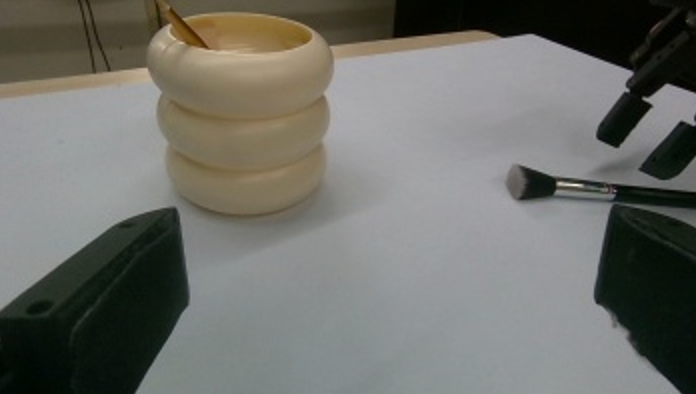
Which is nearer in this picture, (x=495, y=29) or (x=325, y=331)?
(x=325, y=331)

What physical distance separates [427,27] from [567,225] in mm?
1381

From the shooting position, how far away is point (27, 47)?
3.861 ft

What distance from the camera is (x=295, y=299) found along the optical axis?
0.718ft

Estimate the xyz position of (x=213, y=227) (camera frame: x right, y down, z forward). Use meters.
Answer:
(-0.080, 0.018, 0.256)

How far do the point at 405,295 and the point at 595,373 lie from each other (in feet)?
0.307

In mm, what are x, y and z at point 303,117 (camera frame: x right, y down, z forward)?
(-25, -45, 244)

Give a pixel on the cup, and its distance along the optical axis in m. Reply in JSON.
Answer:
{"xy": [241, 113], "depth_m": 0.220}

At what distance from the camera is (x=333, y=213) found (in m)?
0.276

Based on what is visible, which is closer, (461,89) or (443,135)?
(443,135)

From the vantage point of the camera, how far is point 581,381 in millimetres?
195

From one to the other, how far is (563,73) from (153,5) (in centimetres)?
124.9

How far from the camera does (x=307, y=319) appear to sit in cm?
20.9

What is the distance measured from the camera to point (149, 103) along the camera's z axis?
0.376 meters

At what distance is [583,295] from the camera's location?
23.8 cm

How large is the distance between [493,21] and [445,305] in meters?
1.402

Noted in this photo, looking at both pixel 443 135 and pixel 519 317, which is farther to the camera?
pixel 443 135

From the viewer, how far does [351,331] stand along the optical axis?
0.675 ft

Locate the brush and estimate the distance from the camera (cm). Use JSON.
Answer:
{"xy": [605, 193], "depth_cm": 30.9}
